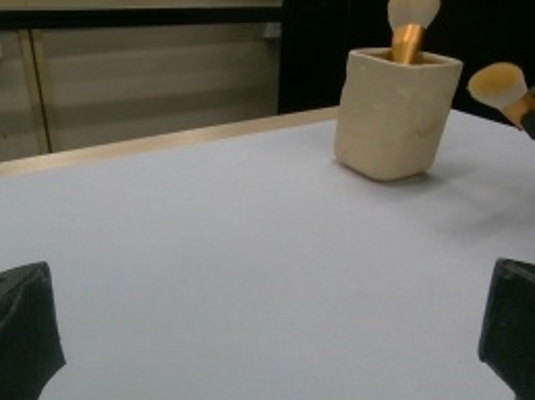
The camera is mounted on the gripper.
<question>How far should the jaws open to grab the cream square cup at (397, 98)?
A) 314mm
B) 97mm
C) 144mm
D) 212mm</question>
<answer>B</answer>
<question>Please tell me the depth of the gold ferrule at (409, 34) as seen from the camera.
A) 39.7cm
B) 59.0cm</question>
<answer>A</answer>
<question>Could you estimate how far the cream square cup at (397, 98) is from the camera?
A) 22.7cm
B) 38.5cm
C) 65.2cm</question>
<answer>B</answer>
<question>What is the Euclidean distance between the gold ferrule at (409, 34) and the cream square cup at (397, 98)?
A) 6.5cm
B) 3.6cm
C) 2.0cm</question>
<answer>A</answer>
